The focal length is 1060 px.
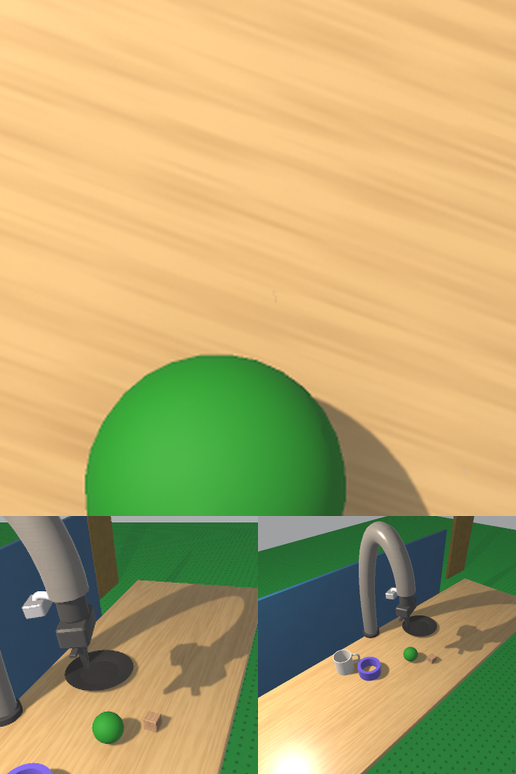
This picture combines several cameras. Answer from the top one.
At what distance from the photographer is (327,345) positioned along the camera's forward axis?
1.020ft

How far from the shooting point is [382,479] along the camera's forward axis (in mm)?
315

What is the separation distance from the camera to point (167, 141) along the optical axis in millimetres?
306

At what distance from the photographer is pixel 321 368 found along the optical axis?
1.023 ft

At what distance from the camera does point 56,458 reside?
12.51 inches

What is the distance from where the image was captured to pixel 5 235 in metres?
0.311

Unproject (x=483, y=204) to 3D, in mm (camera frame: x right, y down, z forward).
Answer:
(65, -15, 305)

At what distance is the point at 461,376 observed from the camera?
0.311m

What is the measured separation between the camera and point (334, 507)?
0.874 ft

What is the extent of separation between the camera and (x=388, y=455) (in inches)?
12.37
